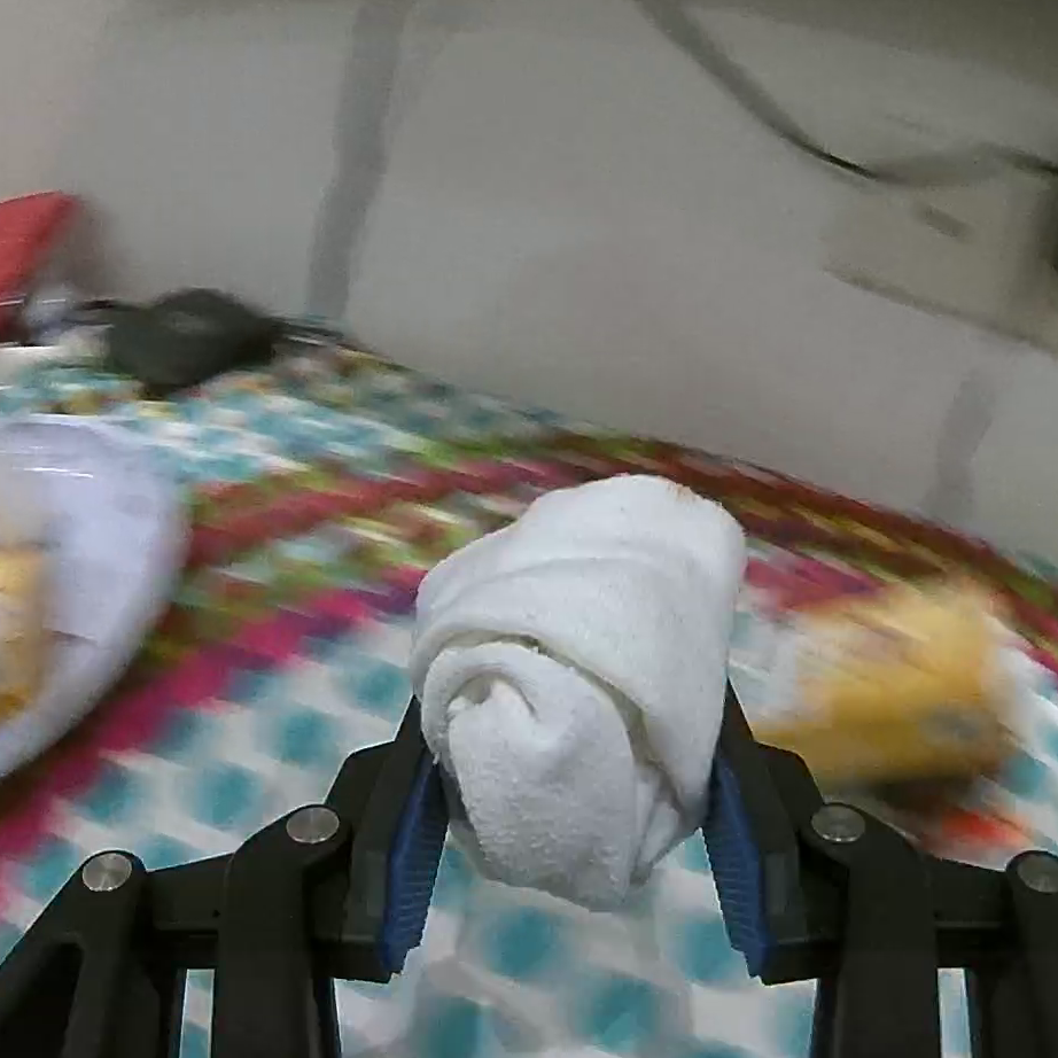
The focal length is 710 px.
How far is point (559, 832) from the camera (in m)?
0.081
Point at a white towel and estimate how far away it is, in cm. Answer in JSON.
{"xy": [572, 639], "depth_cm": 9.0}
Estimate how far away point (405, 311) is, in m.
0.418
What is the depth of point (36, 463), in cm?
29.8
